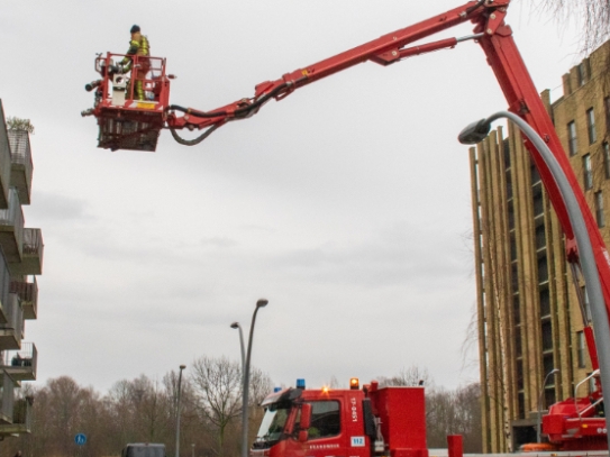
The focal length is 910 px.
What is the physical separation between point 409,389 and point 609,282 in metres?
4.12

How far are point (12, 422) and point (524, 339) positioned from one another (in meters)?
35.1

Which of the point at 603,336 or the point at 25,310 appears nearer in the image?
the point at 603,336

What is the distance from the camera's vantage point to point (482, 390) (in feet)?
202

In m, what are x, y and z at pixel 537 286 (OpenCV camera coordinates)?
(14.89, 3.75, 58.96)

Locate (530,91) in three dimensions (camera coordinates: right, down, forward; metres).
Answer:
(3.86, -2.35, 15.76)

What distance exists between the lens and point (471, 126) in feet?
36.1

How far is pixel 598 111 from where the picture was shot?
42.9 m

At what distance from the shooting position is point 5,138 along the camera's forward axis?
21.0 metres

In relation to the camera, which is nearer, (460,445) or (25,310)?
(460,445)

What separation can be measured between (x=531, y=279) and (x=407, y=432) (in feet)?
145

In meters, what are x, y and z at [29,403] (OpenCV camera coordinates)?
(-13.09, 8.34, 42.58)

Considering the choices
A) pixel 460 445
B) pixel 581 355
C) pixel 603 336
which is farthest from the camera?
pixel 581 355

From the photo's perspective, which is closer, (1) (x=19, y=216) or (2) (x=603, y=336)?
(2) (x=603, y=336)

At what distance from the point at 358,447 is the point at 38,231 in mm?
20402

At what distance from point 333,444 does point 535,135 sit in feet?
25.2

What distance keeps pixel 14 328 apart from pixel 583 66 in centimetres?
1840

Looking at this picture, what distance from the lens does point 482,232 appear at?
65264 millimetres

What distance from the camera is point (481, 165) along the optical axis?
217ft

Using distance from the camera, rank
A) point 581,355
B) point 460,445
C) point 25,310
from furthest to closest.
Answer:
point 581,355 → point 25,310 → point 460,445

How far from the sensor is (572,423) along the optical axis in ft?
49.6

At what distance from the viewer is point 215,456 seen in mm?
68073

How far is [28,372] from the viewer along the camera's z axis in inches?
1479
